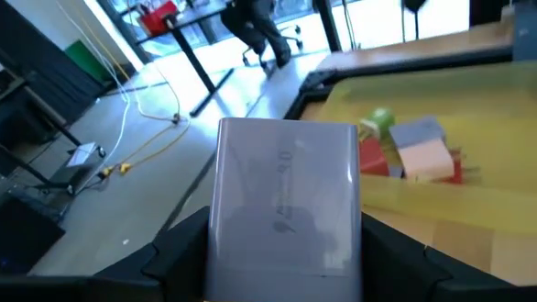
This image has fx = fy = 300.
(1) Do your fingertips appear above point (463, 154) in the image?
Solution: no
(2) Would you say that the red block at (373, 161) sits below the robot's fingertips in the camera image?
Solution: no
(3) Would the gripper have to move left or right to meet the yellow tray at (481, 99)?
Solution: right
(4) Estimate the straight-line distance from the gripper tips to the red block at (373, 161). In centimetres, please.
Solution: 26.2
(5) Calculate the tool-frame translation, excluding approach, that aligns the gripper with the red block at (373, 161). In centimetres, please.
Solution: 13.0 right, 5.2 down
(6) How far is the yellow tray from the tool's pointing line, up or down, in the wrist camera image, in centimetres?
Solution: 0.9 up
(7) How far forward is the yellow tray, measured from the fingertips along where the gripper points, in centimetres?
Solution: 28.8
